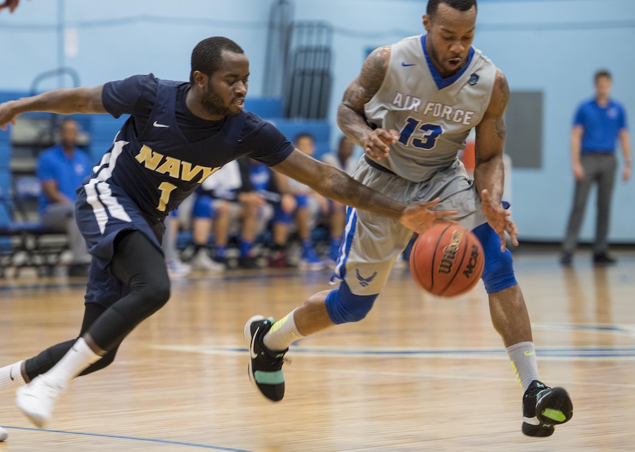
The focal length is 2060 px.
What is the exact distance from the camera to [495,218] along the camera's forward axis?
7.81 meters

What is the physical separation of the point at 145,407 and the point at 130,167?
5.16 ft

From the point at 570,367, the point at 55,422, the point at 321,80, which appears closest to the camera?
the point at 55,422

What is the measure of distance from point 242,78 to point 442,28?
855 mm

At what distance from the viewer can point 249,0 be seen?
31116 mm

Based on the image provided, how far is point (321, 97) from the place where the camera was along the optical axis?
30.0 meters

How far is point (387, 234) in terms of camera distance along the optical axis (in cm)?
850

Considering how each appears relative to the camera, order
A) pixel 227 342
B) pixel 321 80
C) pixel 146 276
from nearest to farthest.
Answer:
pixel 146 276 < pixel 227 342 < pixel 321 80

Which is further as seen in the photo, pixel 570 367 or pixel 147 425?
pixel 570 367

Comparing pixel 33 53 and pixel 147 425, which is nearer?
pixel 147 425

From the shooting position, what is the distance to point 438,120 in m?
8.24

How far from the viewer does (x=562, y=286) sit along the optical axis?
2033 cm

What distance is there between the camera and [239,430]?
8112 mm

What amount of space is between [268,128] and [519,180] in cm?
2458

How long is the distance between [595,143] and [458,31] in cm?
1745

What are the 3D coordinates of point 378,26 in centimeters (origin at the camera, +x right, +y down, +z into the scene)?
(97, -318, 3280)

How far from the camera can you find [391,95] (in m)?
8.39

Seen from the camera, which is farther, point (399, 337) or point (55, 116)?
point (55, 116)

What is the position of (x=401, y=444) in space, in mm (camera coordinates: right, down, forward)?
(308, 804, 7558)

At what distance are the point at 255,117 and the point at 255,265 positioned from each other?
52.4ft

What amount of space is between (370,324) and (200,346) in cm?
246

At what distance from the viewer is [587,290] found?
19.4 metres

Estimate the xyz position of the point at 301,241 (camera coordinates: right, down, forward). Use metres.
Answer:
(-0.19, 0.19, 24.80)
